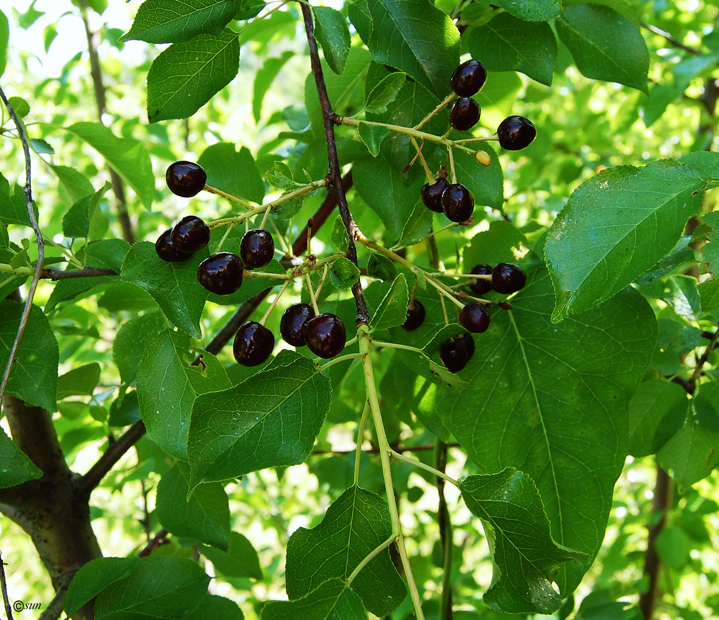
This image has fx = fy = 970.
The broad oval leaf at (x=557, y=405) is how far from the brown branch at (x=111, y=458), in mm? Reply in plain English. 121 millimeters
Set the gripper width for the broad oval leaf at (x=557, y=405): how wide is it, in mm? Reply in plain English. Probably around 41 millimeters.
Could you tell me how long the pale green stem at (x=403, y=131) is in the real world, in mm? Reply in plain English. Roughly 28 millimeters at its longest.
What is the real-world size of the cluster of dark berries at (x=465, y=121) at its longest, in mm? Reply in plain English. Approximately 31 millimeters.
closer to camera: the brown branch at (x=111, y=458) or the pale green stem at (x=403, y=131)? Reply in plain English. That would be the pale green stem.
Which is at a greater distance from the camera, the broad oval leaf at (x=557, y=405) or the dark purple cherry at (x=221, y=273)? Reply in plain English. The broad oval leaf is the farther one.
